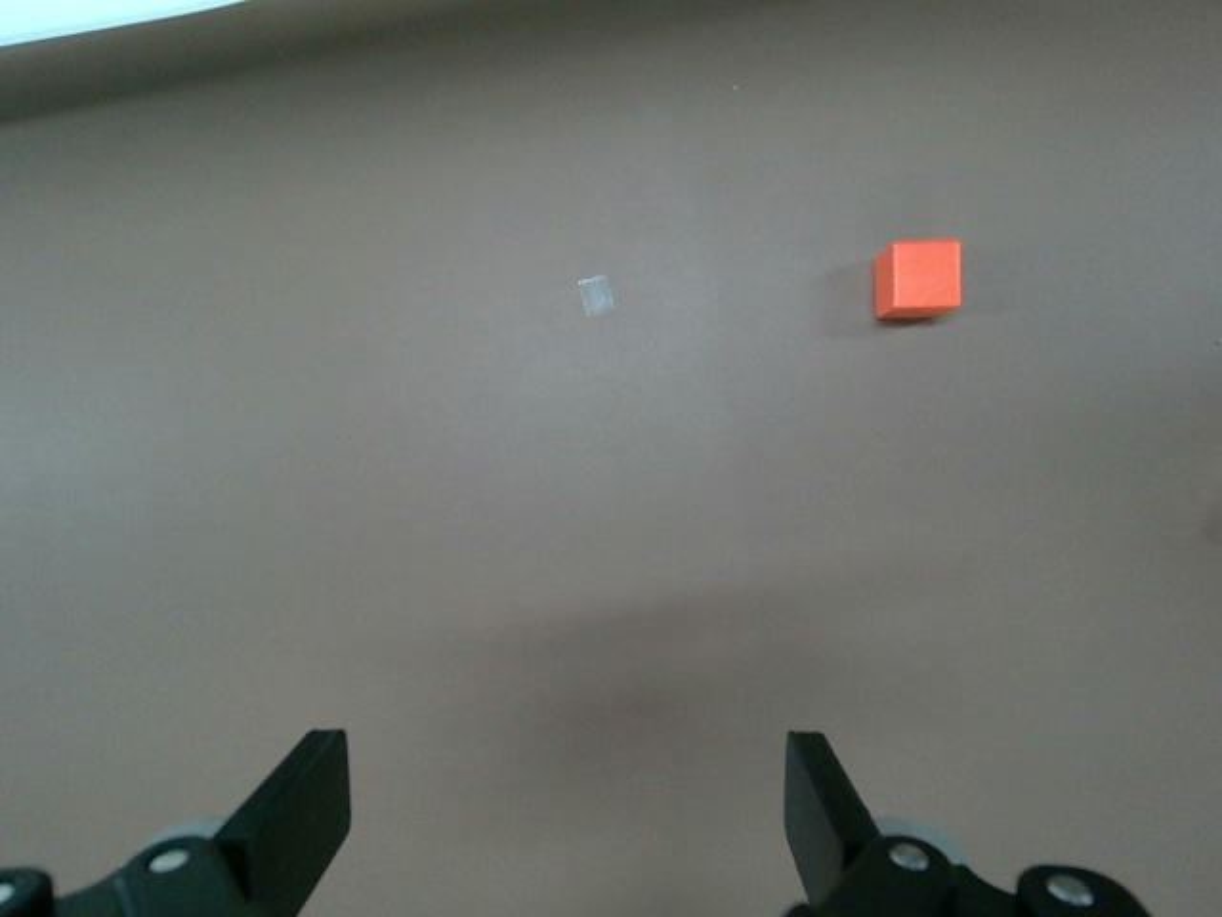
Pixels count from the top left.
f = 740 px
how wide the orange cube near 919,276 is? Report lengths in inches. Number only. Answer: 2.3
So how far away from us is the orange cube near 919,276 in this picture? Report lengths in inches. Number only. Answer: 21.3
